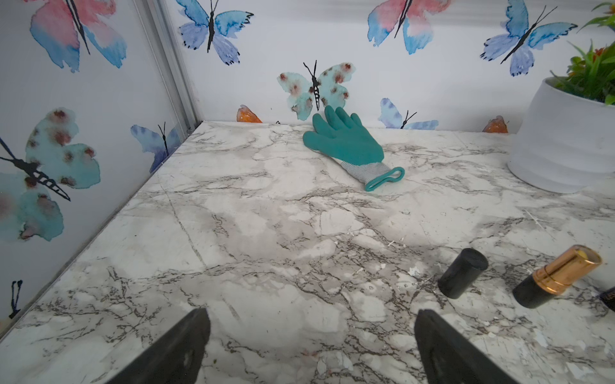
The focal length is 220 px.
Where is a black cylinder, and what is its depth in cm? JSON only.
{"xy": [471, 263], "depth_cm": 17.0}
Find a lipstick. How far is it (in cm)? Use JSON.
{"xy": [547, 283], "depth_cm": 17.3}
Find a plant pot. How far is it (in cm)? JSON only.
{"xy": [562, 155], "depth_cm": 26.1}
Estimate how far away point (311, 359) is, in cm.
16.3
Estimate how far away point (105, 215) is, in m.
0.324
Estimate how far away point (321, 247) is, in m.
0.235
